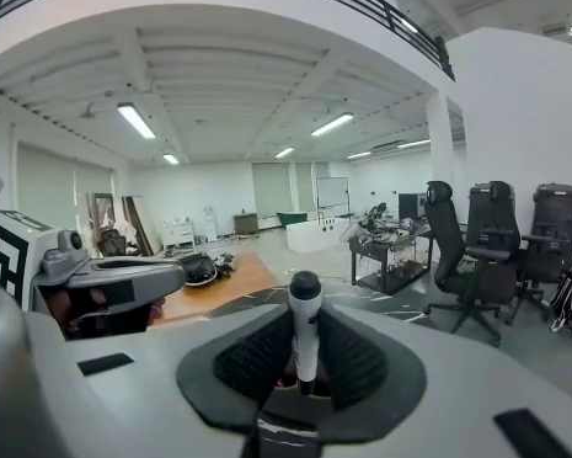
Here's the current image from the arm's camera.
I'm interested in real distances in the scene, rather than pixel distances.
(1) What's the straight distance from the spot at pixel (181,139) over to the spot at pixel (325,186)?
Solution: approx. 4.31 m
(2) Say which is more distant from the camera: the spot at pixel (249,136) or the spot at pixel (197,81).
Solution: the spot at pixel (249,136)
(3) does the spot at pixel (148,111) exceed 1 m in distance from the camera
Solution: yes
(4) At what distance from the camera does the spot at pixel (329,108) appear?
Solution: approx. 3.07 m
